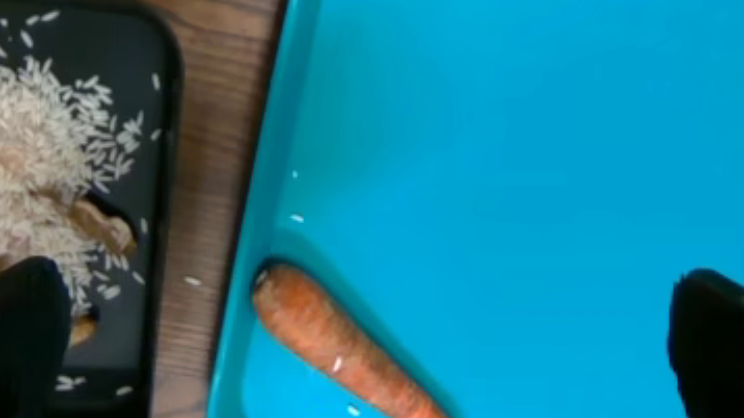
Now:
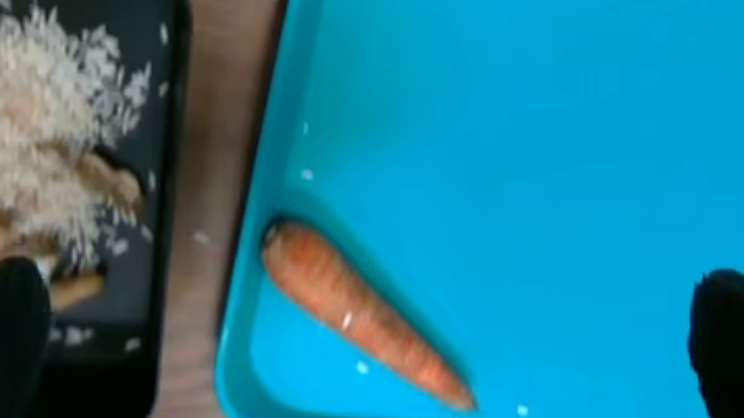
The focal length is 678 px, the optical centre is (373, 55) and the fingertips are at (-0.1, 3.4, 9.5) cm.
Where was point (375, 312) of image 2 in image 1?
[365, 356]
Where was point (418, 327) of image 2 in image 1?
[410, 371]
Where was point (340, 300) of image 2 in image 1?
[330, 344]
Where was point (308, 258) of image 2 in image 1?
[299, 302]
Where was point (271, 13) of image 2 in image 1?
[261, 60]
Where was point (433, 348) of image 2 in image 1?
[425, 391]
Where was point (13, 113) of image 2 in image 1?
[6, 161]
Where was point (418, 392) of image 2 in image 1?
out of view
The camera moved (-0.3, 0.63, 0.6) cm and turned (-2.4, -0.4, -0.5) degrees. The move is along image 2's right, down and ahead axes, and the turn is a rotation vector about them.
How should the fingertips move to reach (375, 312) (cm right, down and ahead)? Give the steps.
In image 1: (365, 356)
Lens distortion: small, but the shift is too small to rely on once the turn is undone
Depth ≈ 27.3 cm
Right of the camera = (x - centre x) × depth / focal length = (375 - 373) × 27.3 / 678 = 0.1 cm
Down from the camera = (y - centre y) × depth / focal length = (312 - 55) × 27.3 / 678 = 10.3 cm
Offset = (right, down, depth) - fingertips = (0.1, 10.3, 27.3) - (-0.1, 3.4, 9.5) = (0.2, 6.9, 17.8) cm
Between the fingers? no
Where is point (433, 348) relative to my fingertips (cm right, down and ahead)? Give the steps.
In image 1: (425, 391)
Lens distortion: small
With the camera's turn undone = (425, 391) rotated by (2.4, 0.4, 0.5) degrees = (426, 357)
Shift in y = 357 - 348 = 9 px, too small to triangulate
Depth ≈ 29.1 cm
Right of the camera = (x - centre x) × depth / focal length = (433 - 373) × 29.1 / 678 = 2.6 cm
Down from the camera = (y - centre y) × depth / focal length = (348 - 55) × 29.1 / 678 = 12.6 cm
Offset = (right, down, depth) - fingertips = (2.6, 12.6, 29.1) - (-0.1, 3.4, 9.5) = (2.7, 9.2, 19.6) cm
Between the fingers? no
